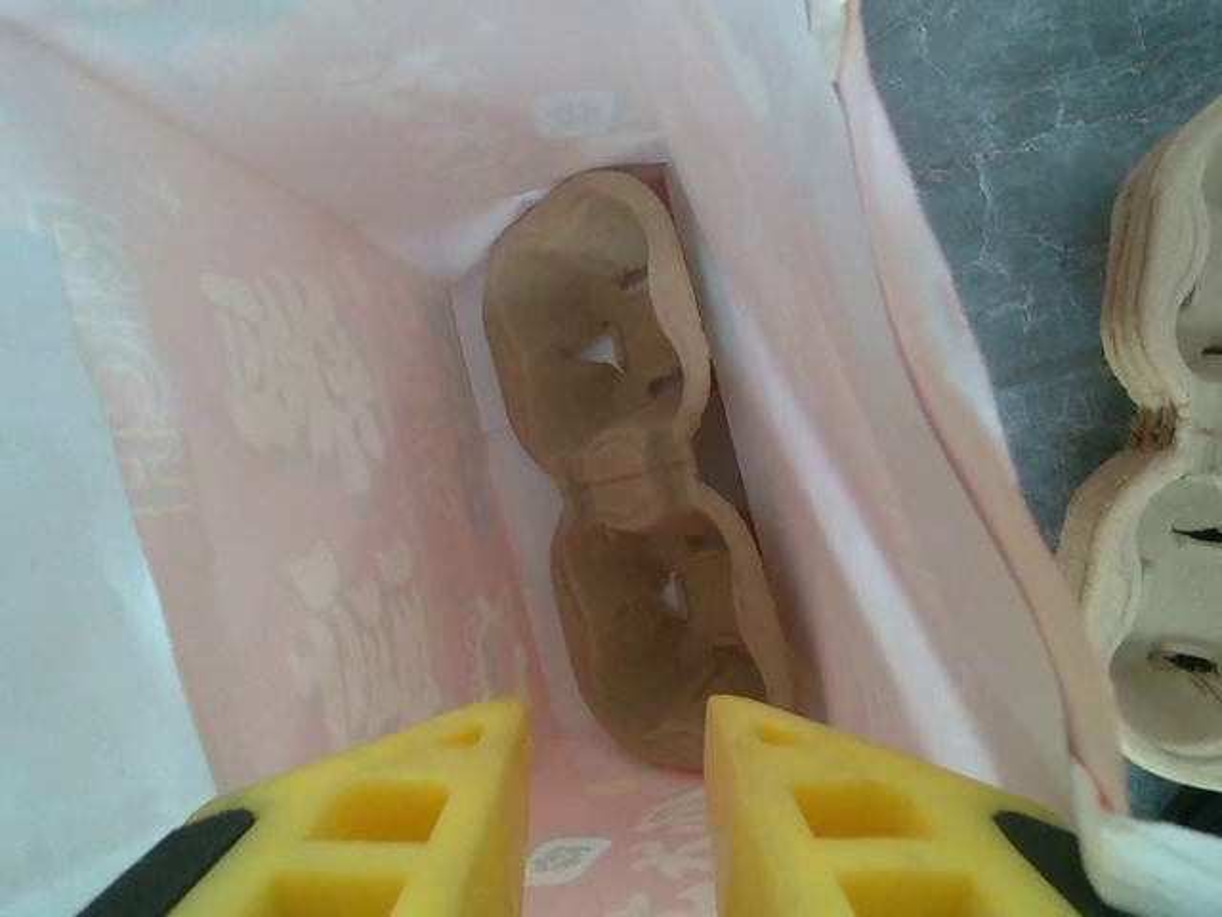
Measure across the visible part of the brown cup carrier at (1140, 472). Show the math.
True size ≈ 19.2 cm
Opposite edges: (1140, 163), (1140, 763)
Size in pixels = 763 − 163 = 600 px
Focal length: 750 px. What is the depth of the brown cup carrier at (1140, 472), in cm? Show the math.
Distance from the camera = focal length × true size / size in pixels = 750 × 19.2 / 600 = 24.0 cm
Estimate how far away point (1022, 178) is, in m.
0.295
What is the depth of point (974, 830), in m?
0.061
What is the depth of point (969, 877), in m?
0.057
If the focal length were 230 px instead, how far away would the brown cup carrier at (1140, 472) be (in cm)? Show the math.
Distance from the camera = focal length × true size / size in pixels = 230 × 19.2 / 600 = 7.4 cm
